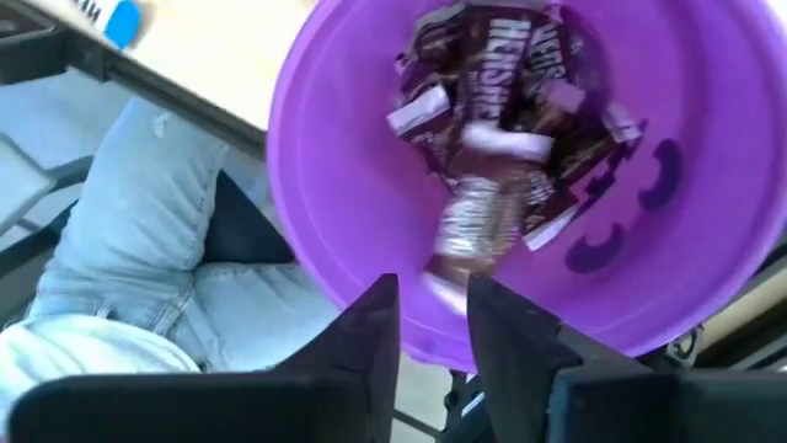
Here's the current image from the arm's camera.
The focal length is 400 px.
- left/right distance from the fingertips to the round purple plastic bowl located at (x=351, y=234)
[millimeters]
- Left by 31 mm.
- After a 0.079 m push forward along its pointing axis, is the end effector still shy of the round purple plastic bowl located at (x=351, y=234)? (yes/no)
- No.
